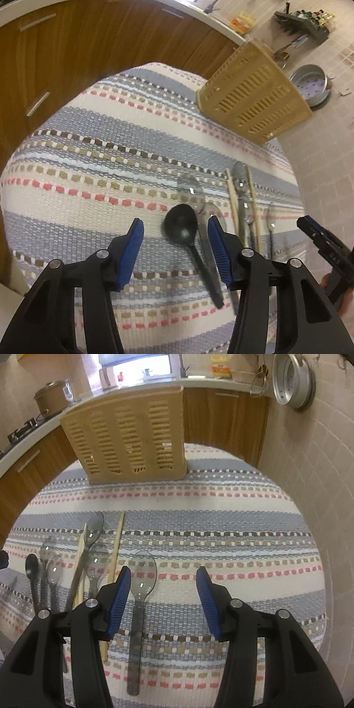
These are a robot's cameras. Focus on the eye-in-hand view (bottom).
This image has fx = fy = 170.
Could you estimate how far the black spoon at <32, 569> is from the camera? 17.3 cm
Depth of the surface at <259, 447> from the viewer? 95.0 cm
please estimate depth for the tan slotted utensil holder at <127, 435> 19.8 cm
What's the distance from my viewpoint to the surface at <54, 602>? 16.4 cm
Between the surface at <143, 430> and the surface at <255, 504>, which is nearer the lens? The surface at <143, 430>
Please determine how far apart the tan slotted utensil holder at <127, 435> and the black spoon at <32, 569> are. 23.9 cm
